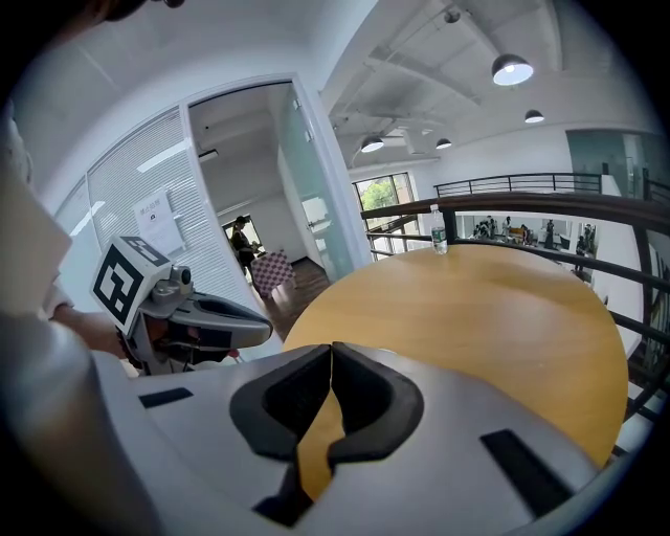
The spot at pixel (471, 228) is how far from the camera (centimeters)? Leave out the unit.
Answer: 435.5
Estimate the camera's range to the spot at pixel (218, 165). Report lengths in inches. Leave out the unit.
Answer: 115.6
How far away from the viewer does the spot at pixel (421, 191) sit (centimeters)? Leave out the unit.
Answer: 569.9
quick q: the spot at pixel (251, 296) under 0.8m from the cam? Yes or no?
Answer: No.
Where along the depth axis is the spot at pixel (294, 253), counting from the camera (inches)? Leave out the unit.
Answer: 168.3
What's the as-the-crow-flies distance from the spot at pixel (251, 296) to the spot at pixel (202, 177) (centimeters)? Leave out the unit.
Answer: 94.6
